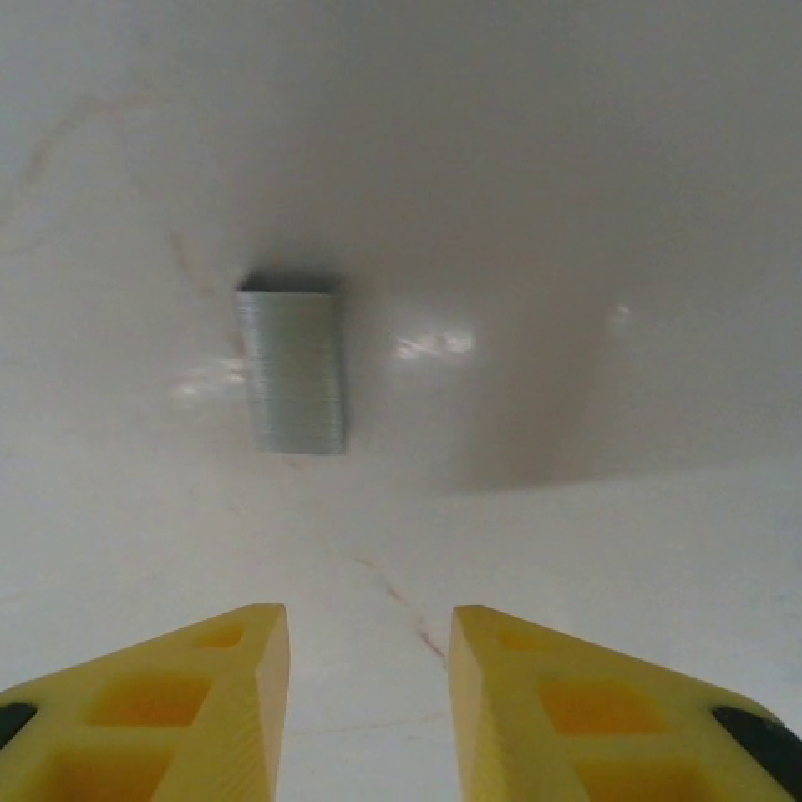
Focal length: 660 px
The thin grey staple strip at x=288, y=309 sits 2 in from the gripper's fingertips.
